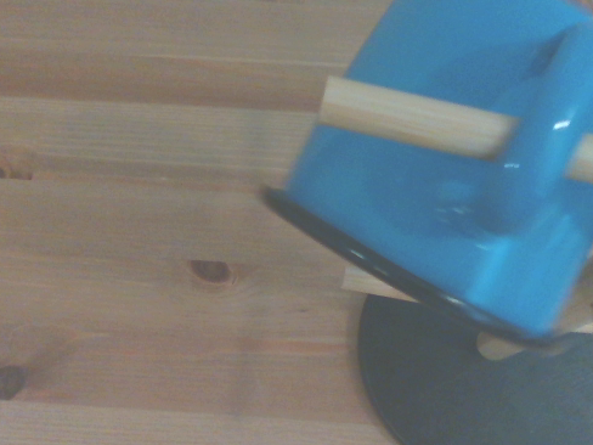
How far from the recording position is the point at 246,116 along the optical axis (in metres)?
0.49

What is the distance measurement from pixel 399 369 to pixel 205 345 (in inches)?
4.61

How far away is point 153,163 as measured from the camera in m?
0.48

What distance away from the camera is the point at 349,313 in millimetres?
448

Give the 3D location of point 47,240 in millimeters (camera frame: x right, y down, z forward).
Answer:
(-157, 11, 471)

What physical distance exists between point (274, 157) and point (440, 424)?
7.69 inches

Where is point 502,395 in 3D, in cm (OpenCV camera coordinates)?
(11.8, 9.9, 41.8)

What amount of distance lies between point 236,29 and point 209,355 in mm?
221

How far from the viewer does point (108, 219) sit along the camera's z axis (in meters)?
0.47

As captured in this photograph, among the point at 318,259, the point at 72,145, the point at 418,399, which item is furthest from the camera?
the point at 72,145

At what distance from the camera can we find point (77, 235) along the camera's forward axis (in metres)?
0.47

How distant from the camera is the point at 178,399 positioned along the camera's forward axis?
43.9cm

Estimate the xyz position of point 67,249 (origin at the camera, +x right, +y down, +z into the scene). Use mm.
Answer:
(-144, 17, 468)

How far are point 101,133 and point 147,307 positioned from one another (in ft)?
0.40

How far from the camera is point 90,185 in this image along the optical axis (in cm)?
48.0

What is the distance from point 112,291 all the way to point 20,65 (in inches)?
6.78

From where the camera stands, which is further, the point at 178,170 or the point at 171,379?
the point at 178,170

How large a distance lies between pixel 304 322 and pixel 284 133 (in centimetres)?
12.6

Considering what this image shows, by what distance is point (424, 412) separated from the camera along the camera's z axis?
0.42 m

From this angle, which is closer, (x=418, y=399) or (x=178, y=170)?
(x=418, y=399)

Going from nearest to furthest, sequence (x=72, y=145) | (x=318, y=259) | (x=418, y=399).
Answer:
(x=418, y=399)
(x=318, y=259)
(x=72, y=145)

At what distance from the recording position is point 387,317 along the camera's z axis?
0.43 meters
